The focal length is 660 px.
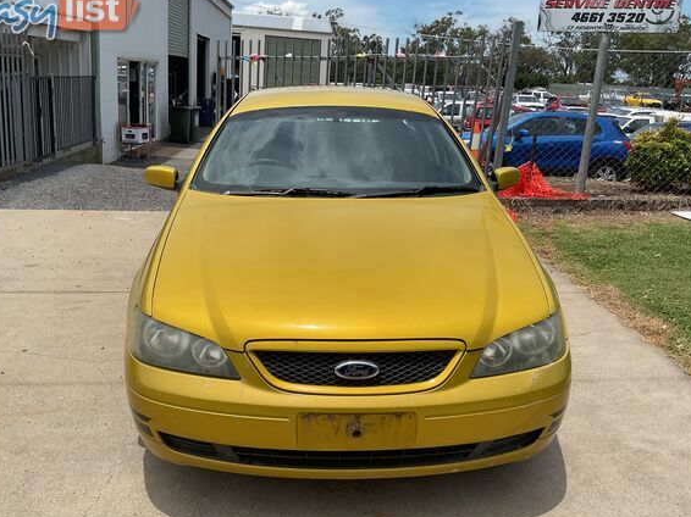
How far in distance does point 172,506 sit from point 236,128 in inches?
89.4

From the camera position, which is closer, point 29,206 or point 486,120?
point 29,206

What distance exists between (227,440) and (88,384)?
163cm

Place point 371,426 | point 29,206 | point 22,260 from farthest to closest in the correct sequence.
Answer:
point 29,206, point 22,260, point 371,426

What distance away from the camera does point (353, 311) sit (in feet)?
8.03

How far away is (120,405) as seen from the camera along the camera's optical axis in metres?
3.46

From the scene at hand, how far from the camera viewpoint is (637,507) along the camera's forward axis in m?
2.79

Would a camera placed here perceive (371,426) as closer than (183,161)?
Yes

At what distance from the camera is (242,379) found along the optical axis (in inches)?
93.5

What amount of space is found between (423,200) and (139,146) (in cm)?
1401

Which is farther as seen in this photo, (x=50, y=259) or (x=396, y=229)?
(x=50, y=259)

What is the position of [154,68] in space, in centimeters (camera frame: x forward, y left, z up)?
(1787, 521, 518)

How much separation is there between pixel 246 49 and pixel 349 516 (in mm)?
34997

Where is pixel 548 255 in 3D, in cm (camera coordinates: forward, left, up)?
(669, -206, 3)

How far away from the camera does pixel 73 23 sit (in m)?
12.0

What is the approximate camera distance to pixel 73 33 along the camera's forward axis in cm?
1228

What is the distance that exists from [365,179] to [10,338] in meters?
2.51

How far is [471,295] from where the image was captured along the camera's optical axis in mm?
2604

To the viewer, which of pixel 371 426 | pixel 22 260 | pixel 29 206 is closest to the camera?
pixel 371 426

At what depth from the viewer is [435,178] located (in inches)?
148

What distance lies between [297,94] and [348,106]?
0.45m

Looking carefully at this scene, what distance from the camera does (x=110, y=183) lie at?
9.74 m

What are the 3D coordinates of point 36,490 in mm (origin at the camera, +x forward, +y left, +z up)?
(2761, 1308, -983)
